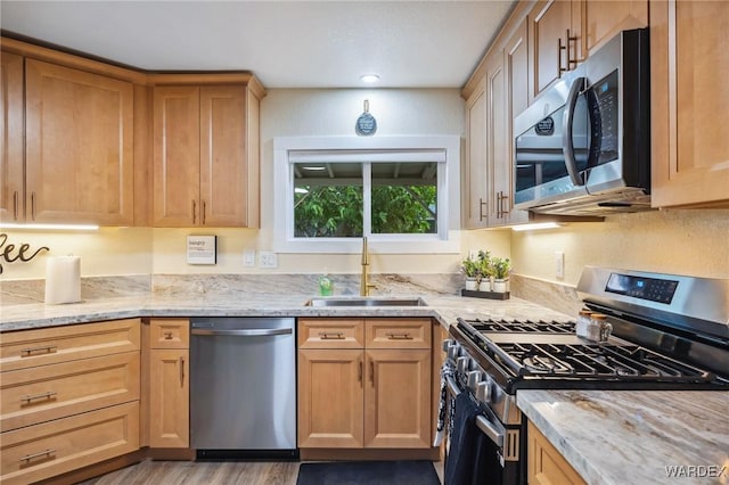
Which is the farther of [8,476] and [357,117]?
[357,117]

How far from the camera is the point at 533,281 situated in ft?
7.68

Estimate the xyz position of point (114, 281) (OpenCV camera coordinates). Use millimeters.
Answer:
(-1682, 264, 2652)

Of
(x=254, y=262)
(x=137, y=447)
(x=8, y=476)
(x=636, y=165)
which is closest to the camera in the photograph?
(x=636, y=165)

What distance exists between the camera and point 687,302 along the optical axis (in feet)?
3.88

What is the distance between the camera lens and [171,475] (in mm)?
2121

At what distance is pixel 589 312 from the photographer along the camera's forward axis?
1494 millimetres

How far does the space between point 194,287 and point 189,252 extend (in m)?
0.25

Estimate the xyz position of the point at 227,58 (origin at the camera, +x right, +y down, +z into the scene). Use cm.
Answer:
(-82, -109, 234)

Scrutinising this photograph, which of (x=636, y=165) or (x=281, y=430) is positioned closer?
(x=636, y=165)

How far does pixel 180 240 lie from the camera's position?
2.82 m

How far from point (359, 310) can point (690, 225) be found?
1487mm

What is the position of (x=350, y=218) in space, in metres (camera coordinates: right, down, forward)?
(-0.11, -0.18, 2.95)

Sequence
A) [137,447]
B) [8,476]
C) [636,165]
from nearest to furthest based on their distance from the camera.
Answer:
[636,165], [8,476], [137,447]

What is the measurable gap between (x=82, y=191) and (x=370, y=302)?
6.12 feet

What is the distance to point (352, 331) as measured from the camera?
7.23ft

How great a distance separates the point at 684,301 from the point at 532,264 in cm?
124

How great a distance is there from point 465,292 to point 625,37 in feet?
6.03

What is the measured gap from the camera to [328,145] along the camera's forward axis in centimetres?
282

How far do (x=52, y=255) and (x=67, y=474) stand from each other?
50.0 inches

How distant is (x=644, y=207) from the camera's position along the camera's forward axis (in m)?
1.37

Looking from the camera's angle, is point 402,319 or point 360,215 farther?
point 360,215

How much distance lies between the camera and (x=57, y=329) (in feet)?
6.41
